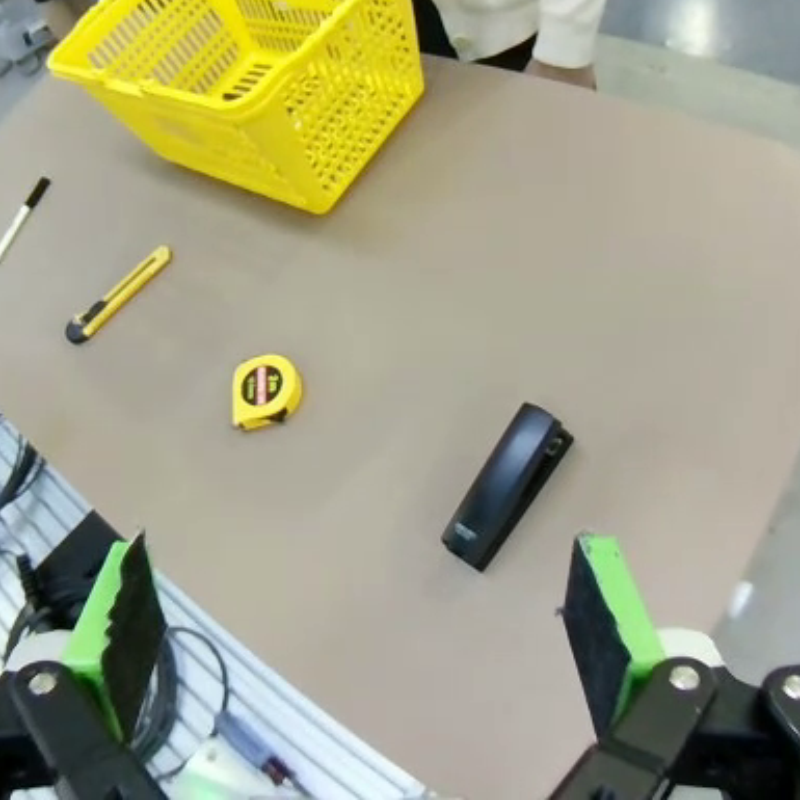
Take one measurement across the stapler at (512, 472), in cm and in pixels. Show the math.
Physical size ≈ 11.5 cm
Opposite edges: (455, 556), (552, 416)
Apparent size = sqrt((552 - 455)^2 + (556 - 416)^2) = 170 px
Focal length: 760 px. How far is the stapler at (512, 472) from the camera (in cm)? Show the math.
Depth = focal length * physical size / apparent size = 760 * 11.5 / 170 = 51.4 cm
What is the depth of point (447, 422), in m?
0.577
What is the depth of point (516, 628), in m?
0.476
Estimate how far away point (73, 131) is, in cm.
101.0
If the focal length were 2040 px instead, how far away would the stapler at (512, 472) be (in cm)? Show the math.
Depth = focal length * physical size / apparent size = 2040 * 11.5 / 170 = 138.0 cm
